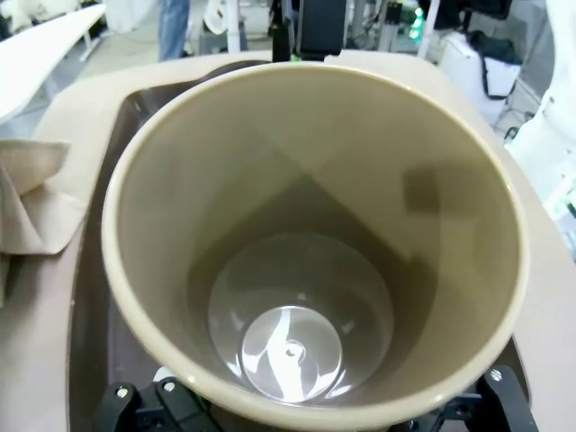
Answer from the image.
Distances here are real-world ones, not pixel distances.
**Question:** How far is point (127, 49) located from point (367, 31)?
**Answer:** 197 centimeters

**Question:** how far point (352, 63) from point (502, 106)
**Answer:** 177 centimeters

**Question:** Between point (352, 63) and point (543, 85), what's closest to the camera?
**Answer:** Point (352, 63)

